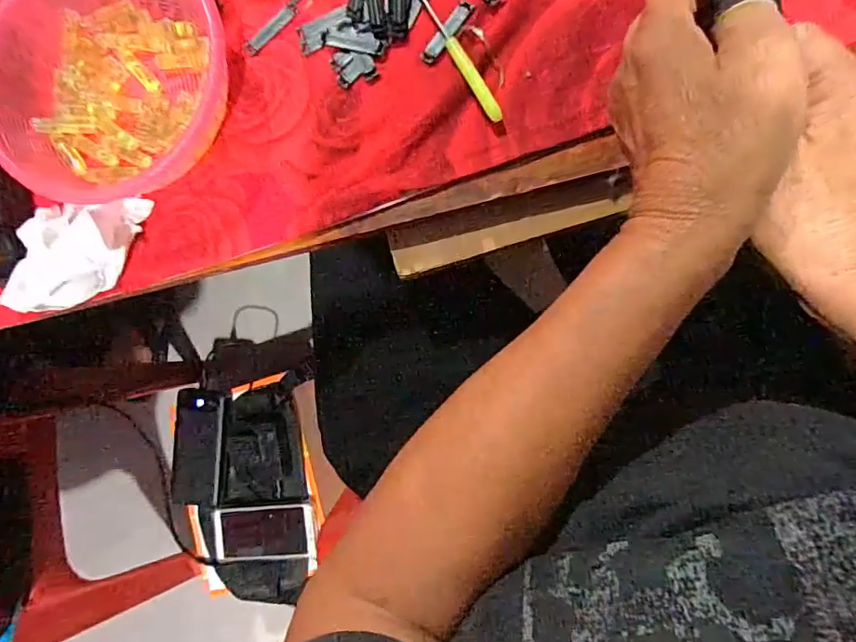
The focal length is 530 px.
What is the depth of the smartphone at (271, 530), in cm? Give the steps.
Edges: (220, 538), (311, 532)
Real span across the line of sight ≈ 12.3 cm
Span in pixels = √((311 − 220)² + (538 − 532)²) = 91 px
Depth = focal length × real span / span in pixels = 530 × 12.3 / 91 = 71.6 cm
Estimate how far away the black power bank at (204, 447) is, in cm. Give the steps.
Edges: (204, 389), (192, 505)
Real span across the line of sight ≈ 16.1 cm
Span in pixels = √((204 − 192)² + (505 − 389)²) = 117 px
Depth = focal length × real span / span in pixels = 530 × 16.1 / 117 = 72.9 cm
